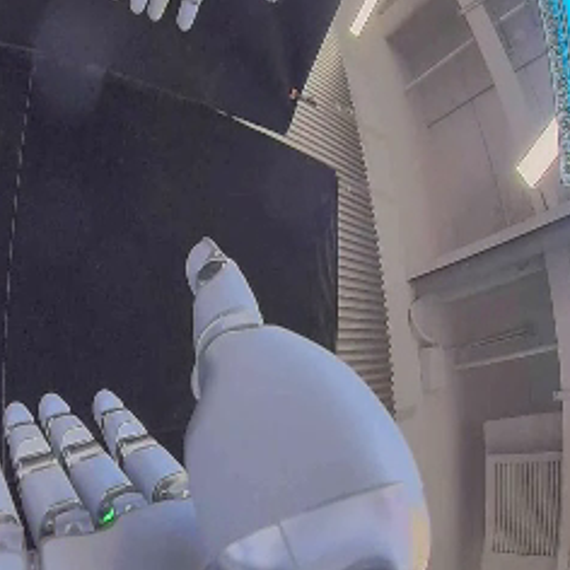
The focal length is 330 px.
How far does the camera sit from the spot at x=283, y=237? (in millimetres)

Close to 1168 mm.

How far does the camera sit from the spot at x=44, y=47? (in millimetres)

Close to 623 mm.

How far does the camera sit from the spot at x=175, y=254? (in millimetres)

Close to 878 mm.

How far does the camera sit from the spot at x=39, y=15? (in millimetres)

Close to 574 mm.

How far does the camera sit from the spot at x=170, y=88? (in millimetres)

Close to 916 mm.

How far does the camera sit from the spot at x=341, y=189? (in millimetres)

Close to 1469 mm.

